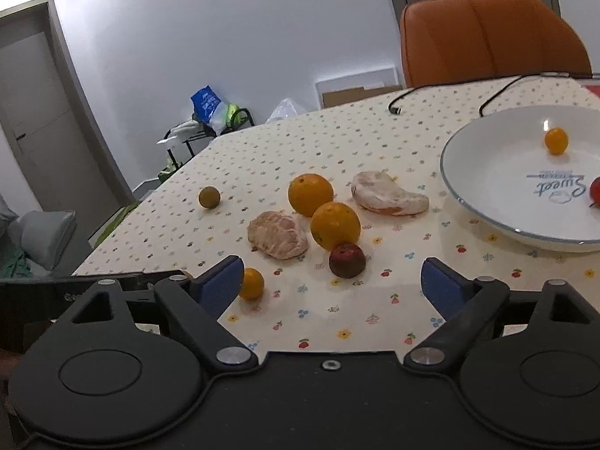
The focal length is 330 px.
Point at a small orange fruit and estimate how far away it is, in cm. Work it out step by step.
Pixel: (308, 191)
Endpoints: (291, 206), (326, 179)
Apparent size = √((326 - 291)² + (206 - 179)²) = 44 px
True size ≈ 4.0 cm
Distance = focal length × true size / apparent size = 330 × 4.0 / 44 = 30.0 cm
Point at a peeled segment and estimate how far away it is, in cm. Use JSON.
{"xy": [375, 190], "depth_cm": 28.3}
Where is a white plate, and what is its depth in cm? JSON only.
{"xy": [498, 167], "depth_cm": 27.3}
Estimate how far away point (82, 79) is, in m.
2.040
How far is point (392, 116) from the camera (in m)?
0.476
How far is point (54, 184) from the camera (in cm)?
185.7
